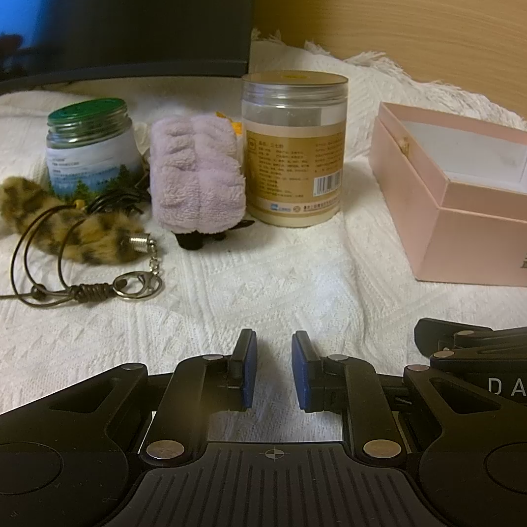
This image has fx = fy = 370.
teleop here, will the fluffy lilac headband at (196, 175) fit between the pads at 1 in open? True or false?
false
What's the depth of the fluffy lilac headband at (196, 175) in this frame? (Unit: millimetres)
202
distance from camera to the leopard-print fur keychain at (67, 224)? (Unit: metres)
0.213
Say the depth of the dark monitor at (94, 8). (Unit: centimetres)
32.4
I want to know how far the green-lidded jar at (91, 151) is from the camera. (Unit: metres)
0.235
